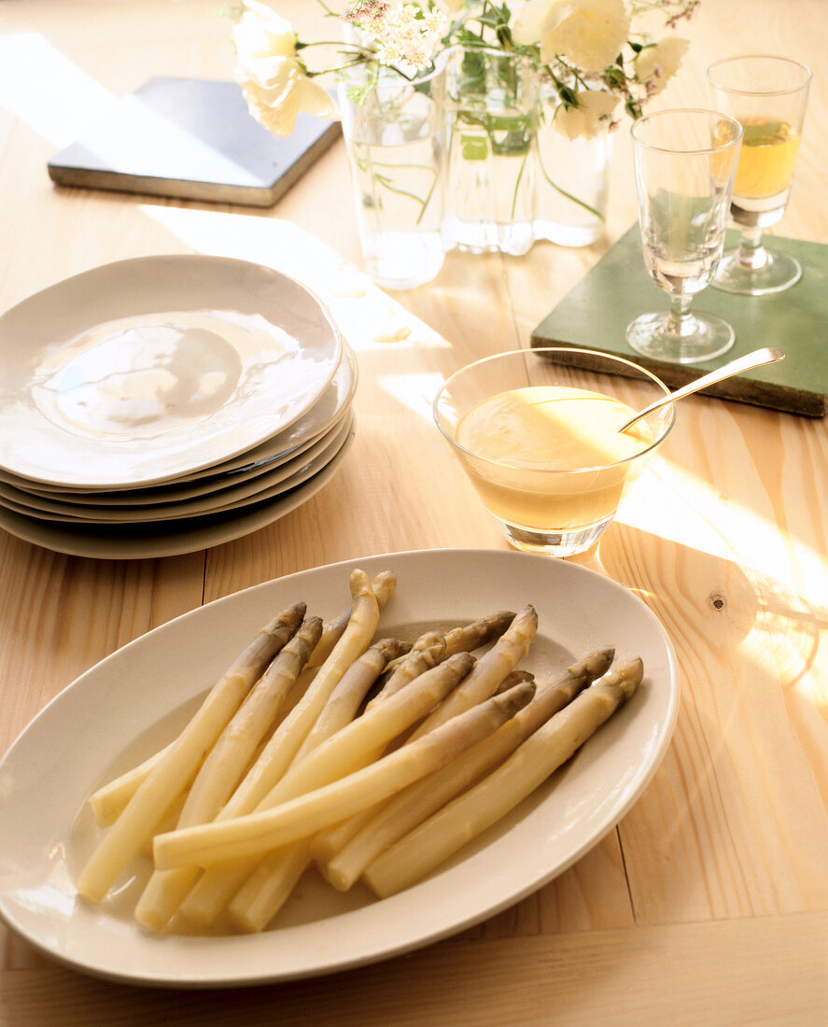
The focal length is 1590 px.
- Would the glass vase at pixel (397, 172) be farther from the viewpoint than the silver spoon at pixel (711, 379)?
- Yep.
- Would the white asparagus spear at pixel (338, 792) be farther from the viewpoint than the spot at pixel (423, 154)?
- Nope.
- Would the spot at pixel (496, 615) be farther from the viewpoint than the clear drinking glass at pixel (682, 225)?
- Nope.
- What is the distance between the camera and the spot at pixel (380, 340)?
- 99.2 centimetres or so.
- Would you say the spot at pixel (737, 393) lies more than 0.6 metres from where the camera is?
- Yep.
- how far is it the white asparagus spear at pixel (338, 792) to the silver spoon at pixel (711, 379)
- Straight line: 30.7 centimetres.
